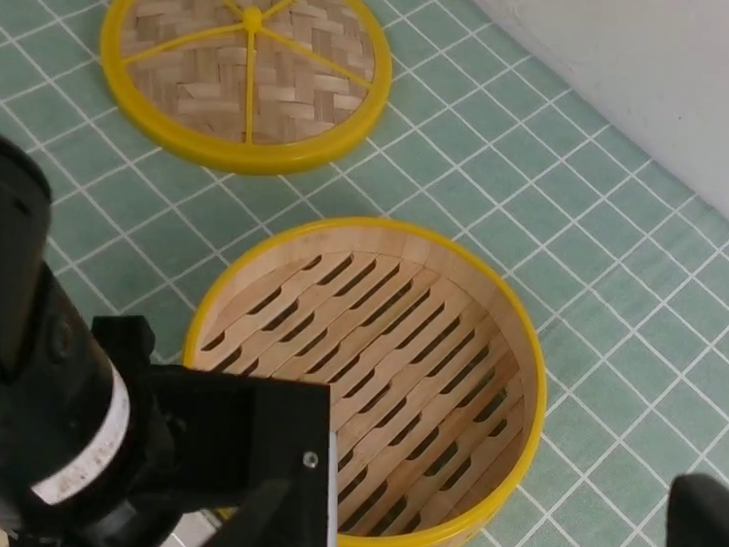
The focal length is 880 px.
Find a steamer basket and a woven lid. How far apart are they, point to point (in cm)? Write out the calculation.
Steamer basket: pixel (355, 306), depth ≈ 60.6 cm
Woven lid: pixel (247, 57), depth ≈ 68.5 cm
Difference across the image ≈ 21.4 cm
Depth difference = 68.5 - 60.6 = 7.9 cm
Total distance = √(difference across the image² + depth difference²) = √(21.4² + 7.9²) = 22.8 cm
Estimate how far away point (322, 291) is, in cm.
60.5
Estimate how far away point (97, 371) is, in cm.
24.6
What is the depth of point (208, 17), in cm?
70.0
